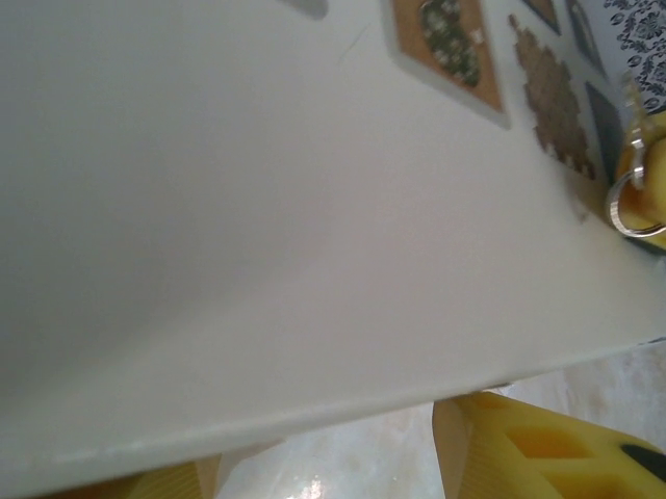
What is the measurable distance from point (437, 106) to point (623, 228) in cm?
6.8

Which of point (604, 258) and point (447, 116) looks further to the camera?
point (604, 258)

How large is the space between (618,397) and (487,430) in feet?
1.039

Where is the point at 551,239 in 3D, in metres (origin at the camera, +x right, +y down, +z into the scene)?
(0.045, -0.003, 0.081)

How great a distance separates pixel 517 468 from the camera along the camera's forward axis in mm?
58

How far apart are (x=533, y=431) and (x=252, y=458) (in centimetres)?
7.9

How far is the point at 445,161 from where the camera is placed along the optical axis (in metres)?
0.063

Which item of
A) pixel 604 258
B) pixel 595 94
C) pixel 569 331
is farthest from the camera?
pixel 595 94

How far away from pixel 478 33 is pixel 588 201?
0.051 m

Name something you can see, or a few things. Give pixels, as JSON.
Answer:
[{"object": "box", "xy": [261, 208]}, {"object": "silvery ring", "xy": [614, 208]}]

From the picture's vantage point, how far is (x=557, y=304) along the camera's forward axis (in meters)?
0.076

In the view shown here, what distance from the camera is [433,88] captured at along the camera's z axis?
0.216 ft

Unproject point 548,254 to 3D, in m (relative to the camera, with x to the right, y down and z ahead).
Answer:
(0.043, 0.000, 0.079)

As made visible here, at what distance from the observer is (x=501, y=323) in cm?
6.2

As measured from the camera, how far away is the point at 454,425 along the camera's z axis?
7.9 centimetres

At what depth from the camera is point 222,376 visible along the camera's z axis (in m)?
0.041

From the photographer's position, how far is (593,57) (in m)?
0.150
